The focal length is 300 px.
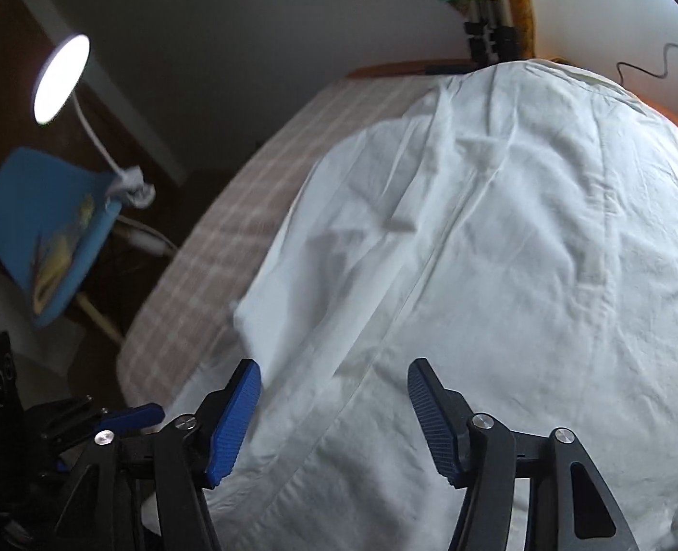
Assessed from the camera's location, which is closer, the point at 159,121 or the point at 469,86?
the point at 469,86

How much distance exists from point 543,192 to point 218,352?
27.5 cm

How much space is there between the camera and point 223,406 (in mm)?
83

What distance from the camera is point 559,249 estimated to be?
14.4 centimetres

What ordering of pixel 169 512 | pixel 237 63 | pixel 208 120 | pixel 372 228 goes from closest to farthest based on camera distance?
pixel 169 512 → pixel 372 228 → pixel 237 63 → pixel 208 120

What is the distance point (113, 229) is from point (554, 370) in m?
0.789

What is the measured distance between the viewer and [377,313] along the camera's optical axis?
0.556ft

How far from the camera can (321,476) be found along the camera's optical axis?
0.133m

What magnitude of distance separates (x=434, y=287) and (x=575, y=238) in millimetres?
103

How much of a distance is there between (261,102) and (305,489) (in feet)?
2.835

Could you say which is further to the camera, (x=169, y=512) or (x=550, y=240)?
(x=550, y=240)

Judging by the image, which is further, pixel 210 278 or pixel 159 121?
pixel 159 121

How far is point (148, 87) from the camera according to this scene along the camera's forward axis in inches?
32.96

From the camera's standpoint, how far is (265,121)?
2.571ft

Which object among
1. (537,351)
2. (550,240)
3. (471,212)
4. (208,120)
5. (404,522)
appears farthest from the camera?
(208,120)

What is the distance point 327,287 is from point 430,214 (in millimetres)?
86

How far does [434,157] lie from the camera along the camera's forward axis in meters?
0.215

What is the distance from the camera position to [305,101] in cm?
63.8

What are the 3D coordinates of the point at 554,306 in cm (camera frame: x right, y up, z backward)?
(12.0, -1.6, -13.1)

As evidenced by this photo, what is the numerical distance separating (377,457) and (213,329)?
171 mm

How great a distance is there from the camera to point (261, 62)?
56.8 cm

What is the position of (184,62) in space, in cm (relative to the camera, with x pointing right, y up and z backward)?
(-48.1, 67.6, -64.9)

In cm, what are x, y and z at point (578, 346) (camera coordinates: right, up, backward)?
(12.6, -3.6, -11.3)
